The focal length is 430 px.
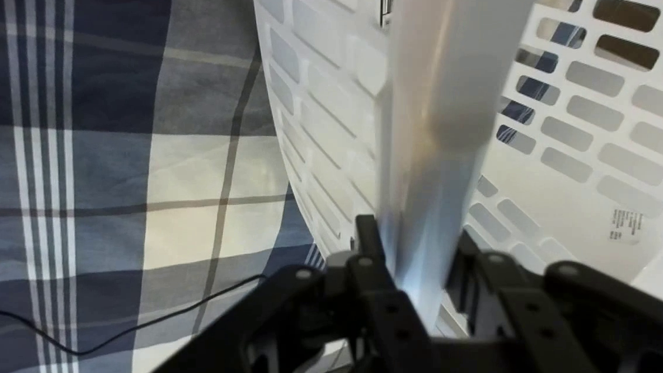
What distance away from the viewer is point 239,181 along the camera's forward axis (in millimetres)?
461

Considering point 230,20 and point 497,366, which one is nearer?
point 497,366

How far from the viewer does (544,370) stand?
3.02 inches

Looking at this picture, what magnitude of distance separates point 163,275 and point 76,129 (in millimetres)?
207

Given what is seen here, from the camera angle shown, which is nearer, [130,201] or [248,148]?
[130,201]

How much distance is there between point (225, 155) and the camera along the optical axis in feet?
1.407

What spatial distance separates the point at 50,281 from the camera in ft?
1.348

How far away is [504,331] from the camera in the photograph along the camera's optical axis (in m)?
0.101

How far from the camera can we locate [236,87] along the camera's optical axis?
0.388 meters

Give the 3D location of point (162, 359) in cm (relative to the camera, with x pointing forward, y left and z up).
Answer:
(58.0, 22.8, -23.3)

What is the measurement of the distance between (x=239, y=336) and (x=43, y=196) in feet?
1.122

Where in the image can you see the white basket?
[457,73]

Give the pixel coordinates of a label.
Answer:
[625, 226]

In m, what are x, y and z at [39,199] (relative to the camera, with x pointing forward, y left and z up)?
(0.356, 0.241, -0.010)

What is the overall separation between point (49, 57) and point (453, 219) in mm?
302

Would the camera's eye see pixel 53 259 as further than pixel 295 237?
No

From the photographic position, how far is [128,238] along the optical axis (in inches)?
16.82

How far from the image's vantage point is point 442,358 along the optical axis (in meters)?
0.089

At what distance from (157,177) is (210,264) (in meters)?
0.150
